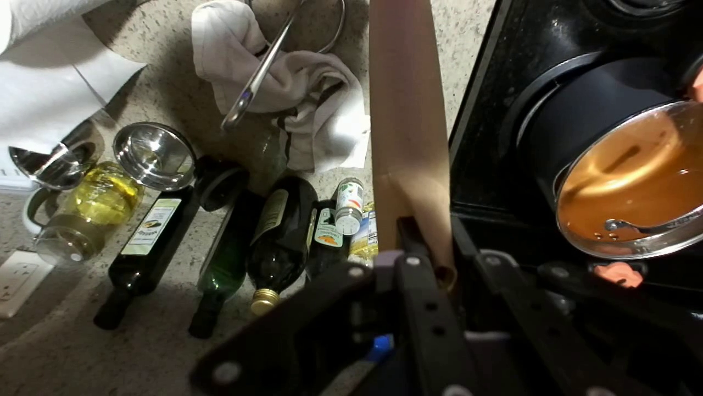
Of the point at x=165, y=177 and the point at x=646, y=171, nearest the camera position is the point at x=646, y=171.
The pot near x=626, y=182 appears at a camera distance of 60.2 cm.
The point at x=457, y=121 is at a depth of 61.8 cm.
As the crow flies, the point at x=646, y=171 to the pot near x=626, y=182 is 2.9 cm.
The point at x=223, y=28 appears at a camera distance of 52.5 cm.
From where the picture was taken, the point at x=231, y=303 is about 60.8 cm away.
